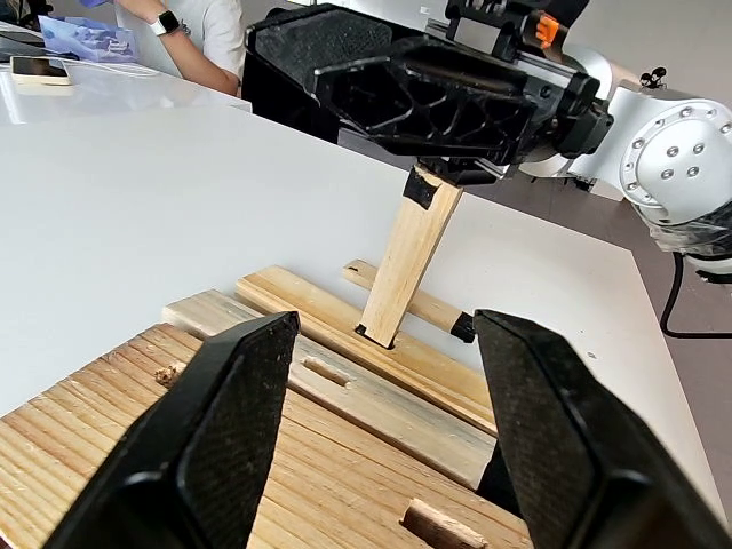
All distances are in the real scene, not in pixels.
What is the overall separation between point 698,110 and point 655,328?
0.288 m

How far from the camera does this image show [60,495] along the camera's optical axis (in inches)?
5.10

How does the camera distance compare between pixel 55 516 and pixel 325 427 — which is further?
pixel 325 427

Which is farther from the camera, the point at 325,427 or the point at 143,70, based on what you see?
the point at 143,70

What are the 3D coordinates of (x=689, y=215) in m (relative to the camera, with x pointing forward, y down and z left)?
(0.191, -0.045, -0.173)

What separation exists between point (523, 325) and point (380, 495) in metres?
0.118

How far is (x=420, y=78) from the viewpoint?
0.091 metres

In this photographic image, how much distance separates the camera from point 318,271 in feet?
1.076

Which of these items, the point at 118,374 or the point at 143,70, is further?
the point at 143,70

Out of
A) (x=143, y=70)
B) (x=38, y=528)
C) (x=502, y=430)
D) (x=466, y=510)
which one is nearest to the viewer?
(x=502, y=430)

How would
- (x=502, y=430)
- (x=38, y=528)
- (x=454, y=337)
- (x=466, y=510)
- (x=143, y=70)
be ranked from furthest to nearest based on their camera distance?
(x=143, y=70) > (x=454, y=337) > (x=466, y=510) > (x=38, y=528) > (x=502, y=430)

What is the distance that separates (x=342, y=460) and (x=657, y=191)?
220 millimetres

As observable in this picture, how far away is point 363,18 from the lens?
0.320 ft

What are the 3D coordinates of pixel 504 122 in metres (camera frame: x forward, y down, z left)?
(0.112, -0.056, -0.041)

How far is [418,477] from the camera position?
16.7cm

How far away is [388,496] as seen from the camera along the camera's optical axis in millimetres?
157

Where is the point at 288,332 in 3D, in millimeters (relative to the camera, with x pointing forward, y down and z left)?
(94, 10, 24)

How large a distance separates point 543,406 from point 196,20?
1163mm

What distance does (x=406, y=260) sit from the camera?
213mm

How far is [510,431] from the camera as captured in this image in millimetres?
76

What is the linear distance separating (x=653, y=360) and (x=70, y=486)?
0.436 metres

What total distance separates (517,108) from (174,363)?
198 mm

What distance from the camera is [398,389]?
214 millimetres
